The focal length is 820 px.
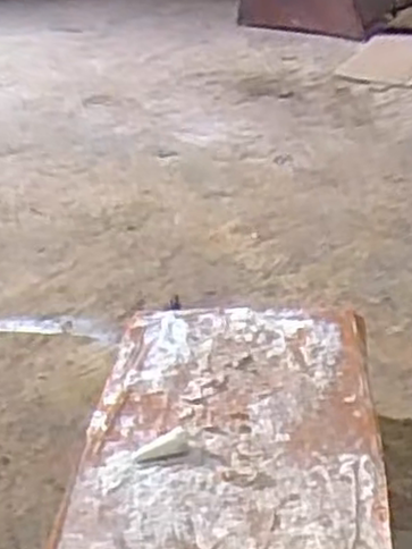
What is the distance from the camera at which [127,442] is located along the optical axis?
1.606 feet

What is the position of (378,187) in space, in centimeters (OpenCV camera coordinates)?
(22.2, -11.1, 105.8)

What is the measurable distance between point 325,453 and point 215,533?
0.291 feet

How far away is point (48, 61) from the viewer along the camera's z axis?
5.294 feet

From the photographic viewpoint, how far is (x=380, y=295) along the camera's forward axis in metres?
0.813

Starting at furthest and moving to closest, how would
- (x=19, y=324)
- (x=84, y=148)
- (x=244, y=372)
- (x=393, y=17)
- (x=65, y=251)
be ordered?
(x=393, y=17) > (x=84, y=148) > (x=65, y=251) > (x=19, y=324) > (x=244, y=372)

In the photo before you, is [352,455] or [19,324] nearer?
[352,455]

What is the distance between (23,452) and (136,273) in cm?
29.3

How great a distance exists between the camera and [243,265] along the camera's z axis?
0.879m

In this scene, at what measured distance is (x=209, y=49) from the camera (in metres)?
1.647

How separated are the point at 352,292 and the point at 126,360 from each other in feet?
1.065

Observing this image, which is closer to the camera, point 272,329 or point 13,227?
point 272,329

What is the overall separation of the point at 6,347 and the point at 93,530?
36.6 centimetres

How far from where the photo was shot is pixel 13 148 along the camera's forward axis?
1.236m

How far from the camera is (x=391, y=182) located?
1070 mm

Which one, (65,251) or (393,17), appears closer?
(65,251)

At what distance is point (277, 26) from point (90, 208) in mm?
895

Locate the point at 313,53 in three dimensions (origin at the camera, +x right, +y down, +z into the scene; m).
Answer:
(0.216, -0.435, 1.673)

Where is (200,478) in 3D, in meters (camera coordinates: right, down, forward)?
(-0.004, 0.115, 0.456)

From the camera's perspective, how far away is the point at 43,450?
0.626 meters

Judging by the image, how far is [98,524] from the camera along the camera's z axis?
0.430 metres

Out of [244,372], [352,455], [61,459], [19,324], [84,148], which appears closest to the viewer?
[352,455]

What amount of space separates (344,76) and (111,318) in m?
0.882
